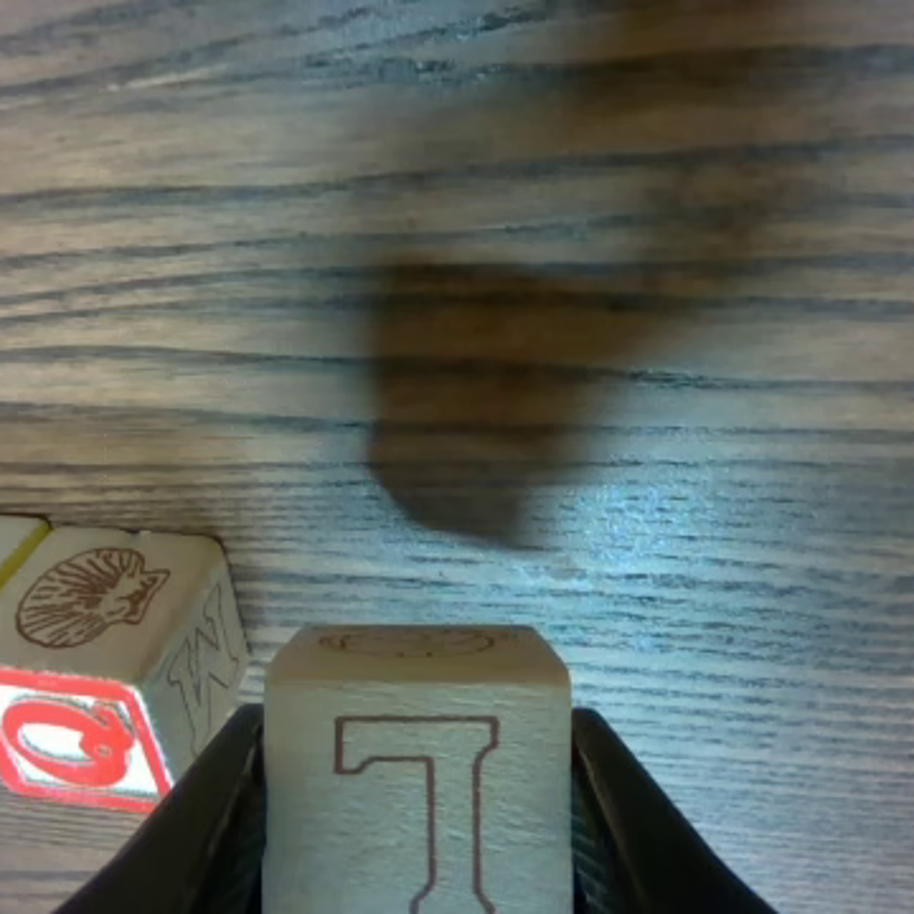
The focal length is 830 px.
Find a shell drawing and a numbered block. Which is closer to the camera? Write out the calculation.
Shell drawing: pixel (95, 592), depth ≈ 12.0 cm
Numbered block: pixel (415, 740), depth ≈ 8.1 cm
Comparison: 8.1 < 12.0
Answer: numbered block
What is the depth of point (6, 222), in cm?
10.5
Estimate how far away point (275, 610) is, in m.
0.137
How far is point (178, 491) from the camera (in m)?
0.125
